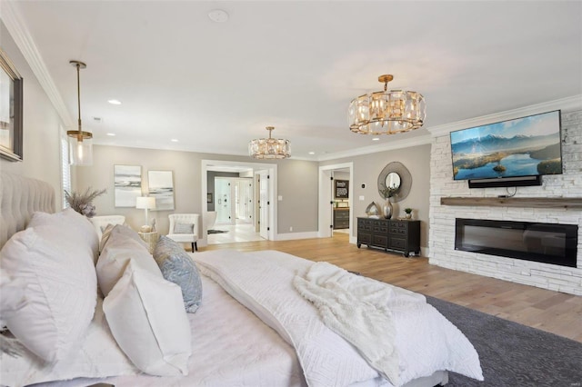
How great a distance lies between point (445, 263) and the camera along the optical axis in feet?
16.9

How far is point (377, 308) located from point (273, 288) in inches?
24.7

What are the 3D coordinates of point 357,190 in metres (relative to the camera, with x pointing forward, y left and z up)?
(7.67, -1.76, 0.08)

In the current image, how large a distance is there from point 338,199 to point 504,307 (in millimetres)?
7678

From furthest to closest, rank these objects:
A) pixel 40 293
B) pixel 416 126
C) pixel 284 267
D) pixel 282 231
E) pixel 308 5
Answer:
pixel 282 231 > pixel 416 126 > pixel 284 267 > pixel 308 5 > pixel 40 293

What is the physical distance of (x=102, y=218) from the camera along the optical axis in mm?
5848

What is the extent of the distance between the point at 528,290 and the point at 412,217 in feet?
8.21

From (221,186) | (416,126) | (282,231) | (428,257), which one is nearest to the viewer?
(416,126)

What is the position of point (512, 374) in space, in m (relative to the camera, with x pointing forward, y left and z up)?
(2.08, -1.58, -1.29)

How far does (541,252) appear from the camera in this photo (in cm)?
407

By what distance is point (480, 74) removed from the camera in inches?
116

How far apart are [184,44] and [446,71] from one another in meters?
2.44

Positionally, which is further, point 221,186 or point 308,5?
point 221,186

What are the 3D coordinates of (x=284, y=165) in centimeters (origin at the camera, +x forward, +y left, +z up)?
(840, 20, 80)

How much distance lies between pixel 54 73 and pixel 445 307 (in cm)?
476

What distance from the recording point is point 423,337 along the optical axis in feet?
5.18

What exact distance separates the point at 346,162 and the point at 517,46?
5.66 metres

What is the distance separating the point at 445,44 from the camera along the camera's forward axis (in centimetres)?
234

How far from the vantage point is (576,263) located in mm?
3727

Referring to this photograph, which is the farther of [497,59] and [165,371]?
[497,59]

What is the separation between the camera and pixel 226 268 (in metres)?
2.24

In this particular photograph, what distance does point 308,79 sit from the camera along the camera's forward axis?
10.0 ft

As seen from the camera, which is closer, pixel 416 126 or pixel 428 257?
pixel 416 126
